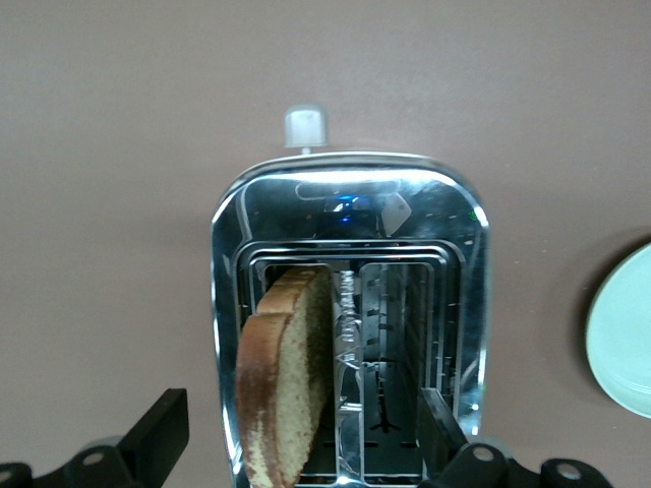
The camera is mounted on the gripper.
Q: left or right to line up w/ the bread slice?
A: Left
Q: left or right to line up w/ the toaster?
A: Right
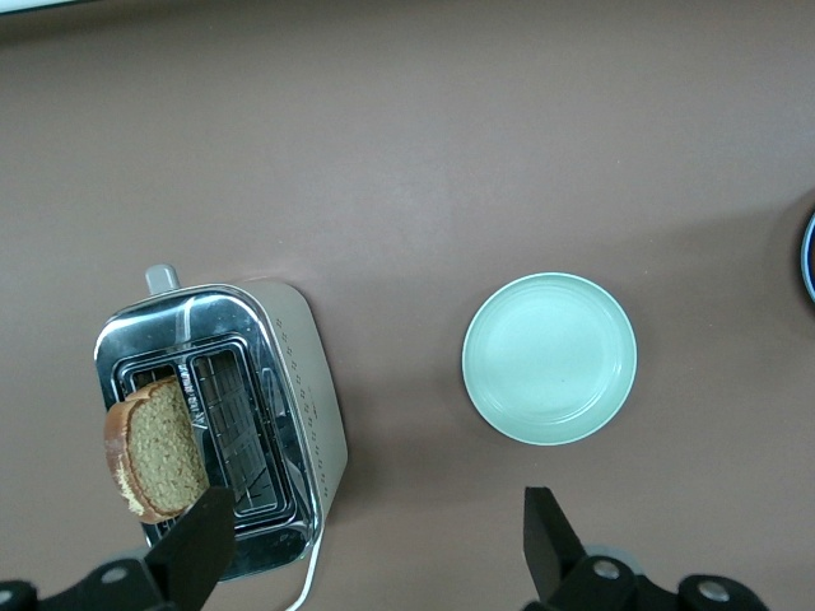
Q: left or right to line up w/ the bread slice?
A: Left
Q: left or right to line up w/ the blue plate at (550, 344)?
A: Right
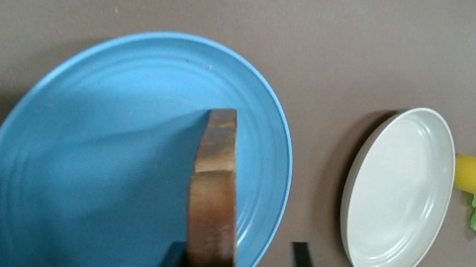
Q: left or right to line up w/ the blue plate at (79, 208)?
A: Left
